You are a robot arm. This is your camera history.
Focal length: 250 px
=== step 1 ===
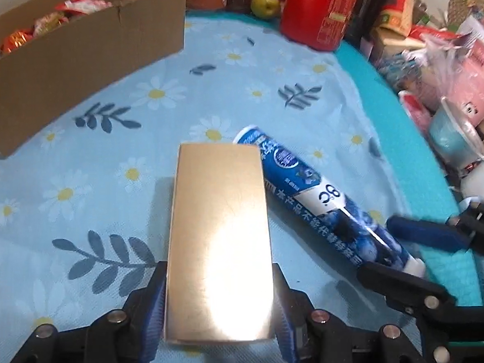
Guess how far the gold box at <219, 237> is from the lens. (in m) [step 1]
~0.097 metres.
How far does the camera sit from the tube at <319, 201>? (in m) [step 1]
~0.132 metres.
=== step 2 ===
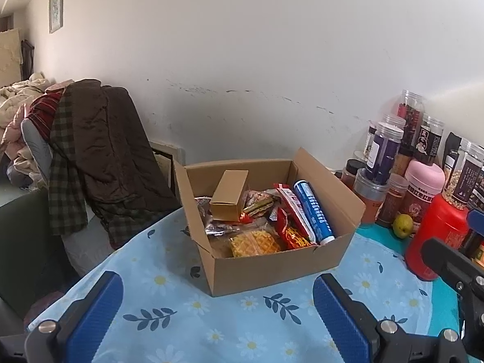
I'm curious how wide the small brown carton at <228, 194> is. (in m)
~0.047 metres.
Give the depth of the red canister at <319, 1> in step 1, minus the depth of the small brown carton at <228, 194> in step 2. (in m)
-0.169 metres.
